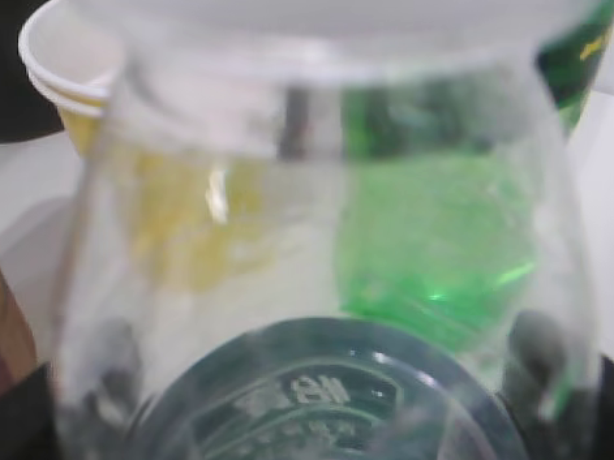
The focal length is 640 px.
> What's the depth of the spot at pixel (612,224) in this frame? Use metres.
0.232m
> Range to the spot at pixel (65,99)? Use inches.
7.0in
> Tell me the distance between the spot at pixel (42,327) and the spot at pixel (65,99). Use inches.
3.0in
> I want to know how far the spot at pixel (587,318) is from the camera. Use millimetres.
204mm
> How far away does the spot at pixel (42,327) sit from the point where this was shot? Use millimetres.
211mm
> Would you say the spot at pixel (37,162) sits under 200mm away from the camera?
No
